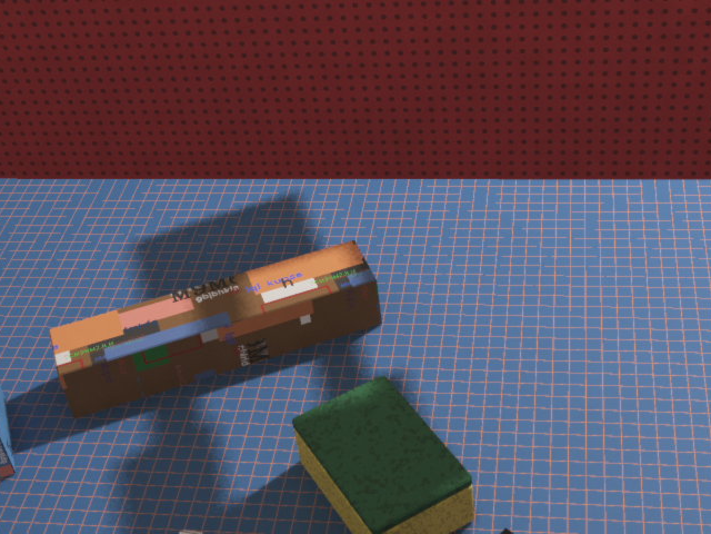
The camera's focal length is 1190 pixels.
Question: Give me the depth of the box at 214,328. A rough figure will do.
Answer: 704 millimetres

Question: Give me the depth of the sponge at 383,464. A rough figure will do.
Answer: 613 millimetres

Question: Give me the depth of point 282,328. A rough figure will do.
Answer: 721 millimetres

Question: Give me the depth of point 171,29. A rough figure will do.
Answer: 1191 millimetres

